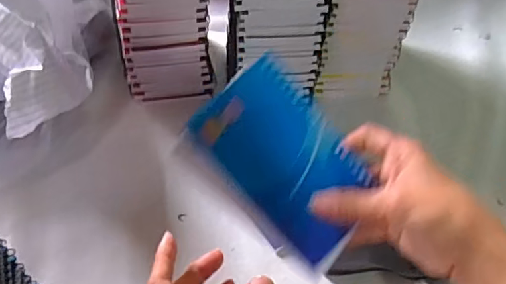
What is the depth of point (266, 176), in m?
0.34
